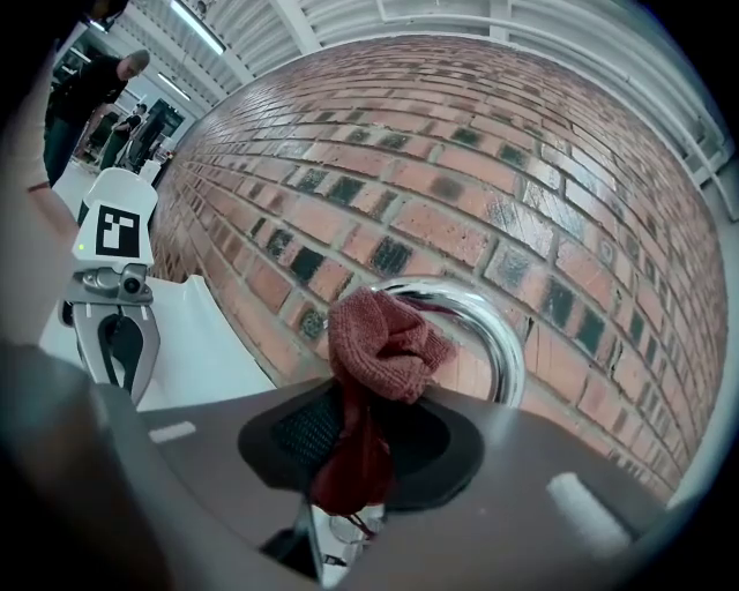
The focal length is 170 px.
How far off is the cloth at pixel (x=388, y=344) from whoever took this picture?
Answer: About 3.2 inches.
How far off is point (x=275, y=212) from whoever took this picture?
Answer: About 10.8 inches.
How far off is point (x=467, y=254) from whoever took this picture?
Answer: About 7.1 inches.
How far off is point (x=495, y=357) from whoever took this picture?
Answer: About 3.5 inches.
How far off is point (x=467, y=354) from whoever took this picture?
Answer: About 6.5 inches.
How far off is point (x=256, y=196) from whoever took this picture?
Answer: About 11.9 inches.
